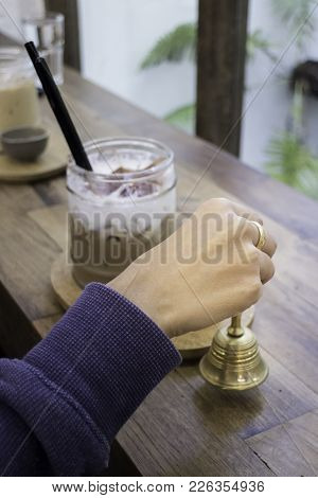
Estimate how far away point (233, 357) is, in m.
0.565
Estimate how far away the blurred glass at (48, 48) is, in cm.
135.8
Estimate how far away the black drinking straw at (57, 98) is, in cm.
65.7
